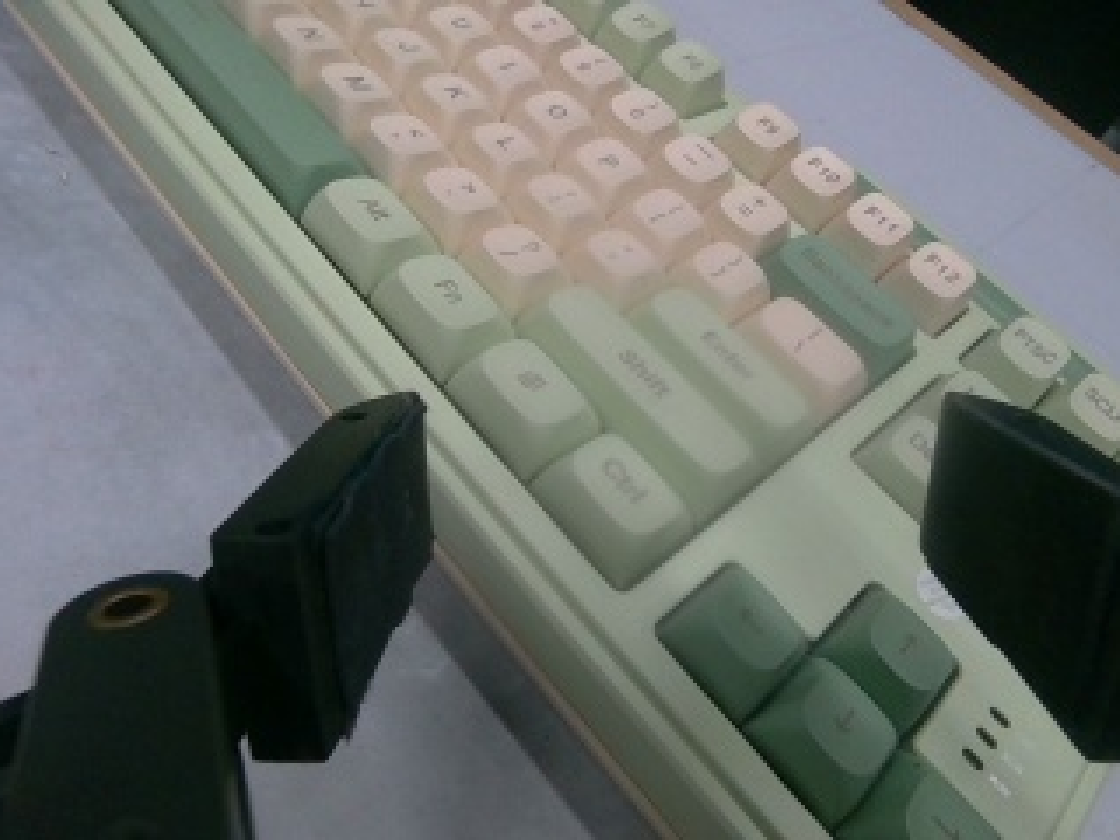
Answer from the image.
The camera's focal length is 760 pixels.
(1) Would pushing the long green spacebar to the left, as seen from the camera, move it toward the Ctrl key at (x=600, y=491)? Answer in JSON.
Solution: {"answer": "no"}
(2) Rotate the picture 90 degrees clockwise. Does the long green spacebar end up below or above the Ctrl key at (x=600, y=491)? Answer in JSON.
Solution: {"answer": "above"}
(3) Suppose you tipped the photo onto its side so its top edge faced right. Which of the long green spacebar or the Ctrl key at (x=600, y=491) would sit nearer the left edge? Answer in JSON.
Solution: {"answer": "the Ctrl key"}
